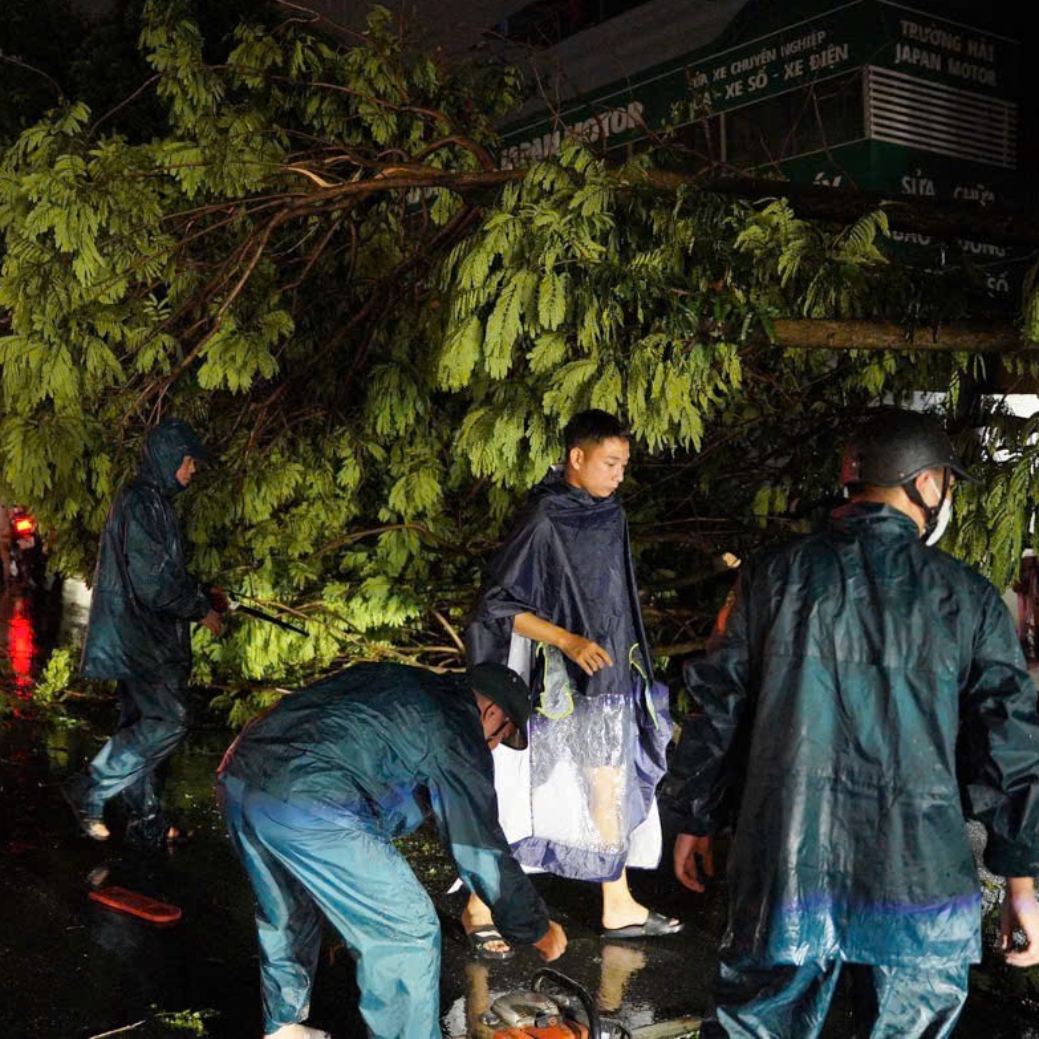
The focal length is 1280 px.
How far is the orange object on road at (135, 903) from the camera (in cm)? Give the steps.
Edges: (92, 890), (180, 920)
True size ≈ 36.7 cm
Apparent size = √((180 − 92)² + (920 − 890)²) = 93 px
Distance = focal length × true size / apparent size = 1280 × 36.7 / 93 = 505.1 cm
